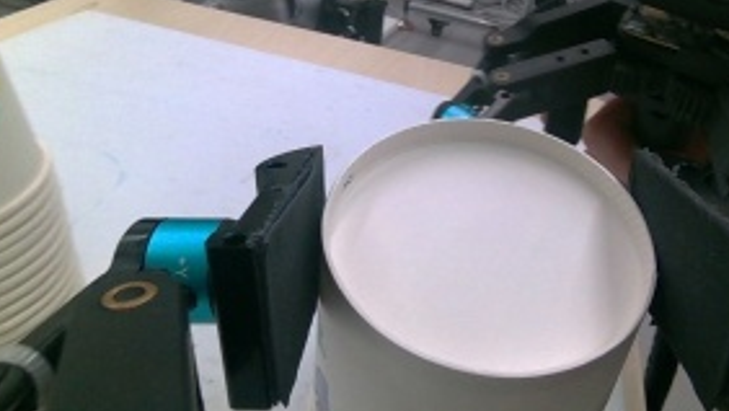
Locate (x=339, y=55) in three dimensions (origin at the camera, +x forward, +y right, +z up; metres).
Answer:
(0.565, -0.024, 0.151)

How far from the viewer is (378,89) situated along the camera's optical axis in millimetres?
486

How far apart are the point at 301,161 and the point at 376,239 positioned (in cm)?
1.9

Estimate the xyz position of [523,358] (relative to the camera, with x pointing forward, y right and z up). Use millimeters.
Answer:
(82, 24, -23)

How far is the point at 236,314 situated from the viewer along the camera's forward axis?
0.256 feet

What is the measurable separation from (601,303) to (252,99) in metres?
0.40

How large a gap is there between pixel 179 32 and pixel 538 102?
1.416 feet

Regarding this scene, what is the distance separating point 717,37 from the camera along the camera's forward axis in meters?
0.18

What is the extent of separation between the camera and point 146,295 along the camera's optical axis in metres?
0.07

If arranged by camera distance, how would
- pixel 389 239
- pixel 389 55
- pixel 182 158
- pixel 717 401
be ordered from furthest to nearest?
pixel 389 55 → pixel 182 158 → pixel 389 239 → pixel 717 401

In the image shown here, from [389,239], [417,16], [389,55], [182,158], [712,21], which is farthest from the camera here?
[417,16]

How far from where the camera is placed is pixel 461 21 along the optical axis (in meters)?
2.27

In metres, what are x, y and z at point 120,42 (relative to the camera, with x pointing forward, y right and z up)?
(0.509, -0.211, 0.143)

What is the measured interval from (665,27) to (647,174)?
0.12m

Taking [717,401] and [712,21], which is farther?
[712,21]

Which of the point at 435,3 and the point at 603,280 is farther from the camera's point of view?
the point at 435,3

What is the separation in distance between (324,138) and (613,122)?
0.23 m

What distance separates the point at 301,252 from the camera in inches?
3.53

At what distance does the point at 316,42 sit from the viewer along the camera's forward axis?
1.949ft

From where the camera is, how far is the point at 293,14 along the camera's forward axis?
1.90 meters

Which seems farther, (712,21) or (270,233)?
(712,21)

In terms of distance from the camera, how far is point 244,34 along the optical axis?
1.929ft

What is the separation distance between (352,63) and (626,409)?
0.40 metres
